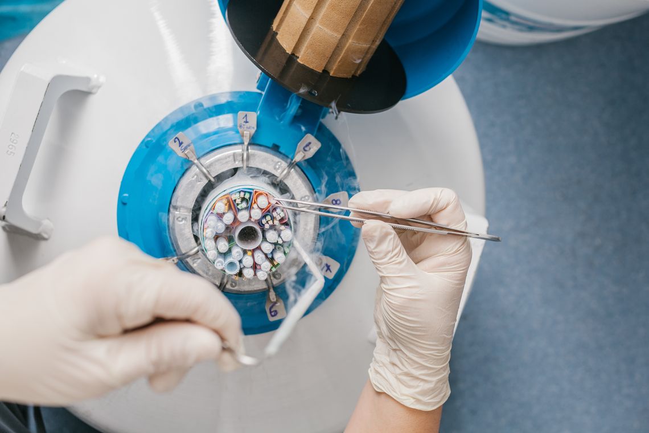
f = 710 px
> Report the longest visible dimension of the metal tweezers at (x=381, y=215). A rough figure will do.
19 cm or so.
> What's the spatial distance between the numbered metal tab at (x=246, y=131) and the metal tweezers at (x=381, y=215)? A rough figure will do.
roughly 14 cm
> Jaw opening for the cluster of vials at (x=245, y=233)? A rough figure will do.
8 cm, roughly.
> What's the depth to the white latex glove at (x=415, y=293)? A rough figure will do.
The depth is 61 cm.
